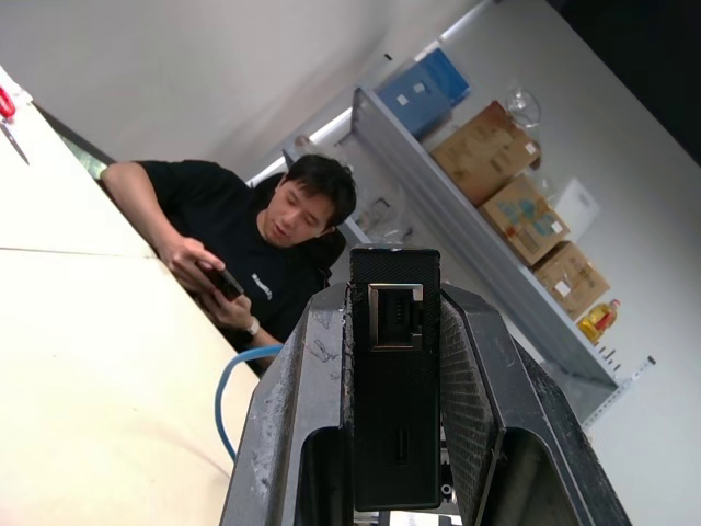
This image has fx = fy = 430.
depth of the surface at (172, 427)
(a) 17.1 centimeters
(b) 32.9 centimeters
b
Roughly how much farther back than the surface at (432, 361) is the surface at (317, 168)?
(a) 25.7 centimeters
(b) 49.0 centimeters
(c) 93.6 centimeters
c
What's the 3D distance the surface at (438, 473) to the surface at (330, 166)?
(a) 99.1 centimeters
(b) 52.6 centimeters
a
Identify whichever of the surface at (438, 473) and the surface at (330, 166) lies farther from the camera.
(a) the surface at (438, 473)
(b) the surface at (330, 166)
b
Is it the case that the surface at (458, 471) is closer to the camera than the surface at (202, 205)?
(a) Yes
(b) No
a
Distance, the surface at (432, 361) to the surface at (317, 168)?
(a) 67.3 centimeters
(b) 97.4 centimeters
b
